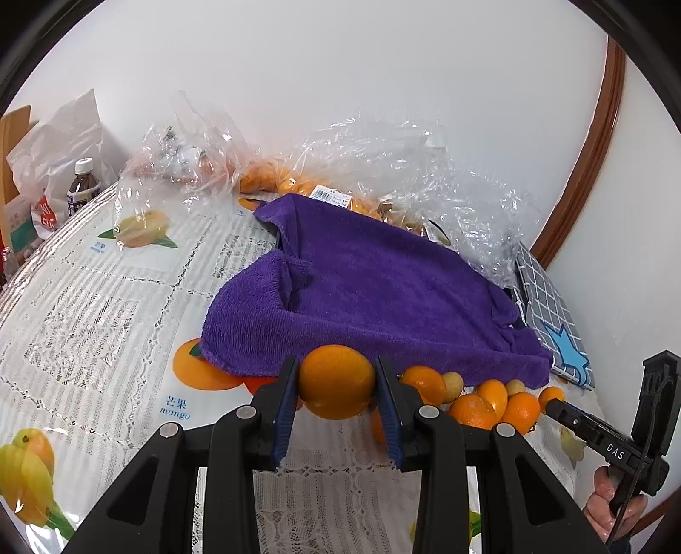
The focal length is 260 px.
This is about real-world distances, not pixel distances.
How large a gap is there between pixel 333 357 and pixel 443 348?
0.109 m

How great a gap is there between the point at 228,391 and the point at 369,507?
10.3cm

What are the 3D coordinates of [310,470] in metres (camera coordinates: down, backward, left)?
(0.093, -0.117, 0.014)

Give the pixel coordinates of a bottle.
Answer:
(83, 187)

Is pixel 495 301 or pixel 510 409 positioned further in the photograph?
pixel 495 301

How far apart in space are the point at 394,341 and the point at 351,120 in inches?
14.13

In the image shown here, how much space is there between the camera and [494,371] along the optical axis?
0.211 m

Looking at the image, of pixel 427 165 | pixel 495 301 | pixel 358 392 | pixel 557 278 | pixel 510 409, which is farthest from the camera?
pixel 557 278

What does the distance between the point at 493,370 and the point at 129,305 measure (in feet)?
1.010

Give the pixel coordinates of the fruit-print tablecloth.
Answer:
[106,298]

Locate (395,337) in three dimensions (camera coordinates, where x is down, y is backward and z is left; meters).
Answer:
(0.027, -0.168, -0.039)

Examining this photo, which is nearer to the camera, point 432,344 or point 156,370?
point 156,370

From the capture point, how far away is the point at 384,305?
0.823 ft

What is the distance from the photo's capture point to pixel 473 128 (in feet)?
1.335

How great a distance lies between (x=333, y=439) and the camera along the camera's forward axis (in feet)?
0.450

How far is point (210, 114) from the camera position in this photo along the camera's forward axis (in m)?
0.249

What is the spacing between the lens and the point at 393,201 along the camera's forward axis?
0.412m

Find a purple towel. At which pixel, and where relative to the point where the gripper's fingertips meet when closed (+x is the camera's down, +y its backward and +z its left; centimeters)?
[375,290], offset (-4.1, -13.5, -4.0)

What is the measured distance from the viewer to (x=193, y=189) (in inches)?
9.20

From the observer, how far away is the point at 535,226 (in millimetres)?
577
